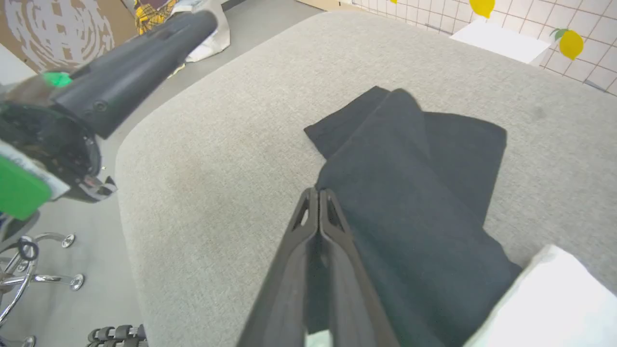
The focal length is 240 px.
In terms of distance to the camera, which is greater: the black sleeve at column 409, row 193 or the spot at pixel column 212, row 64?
spot at pixel column 212, row 64
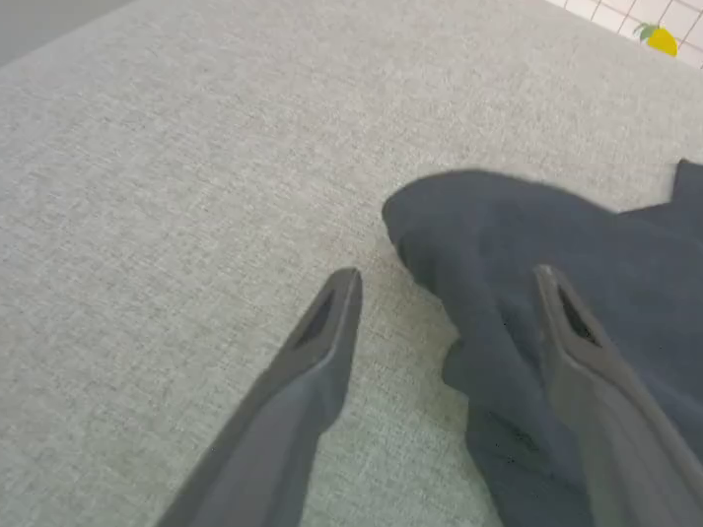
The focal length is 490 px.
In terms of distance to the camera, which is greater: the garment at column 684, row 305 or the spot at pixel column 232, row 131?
spot at pixel column 232, row 131
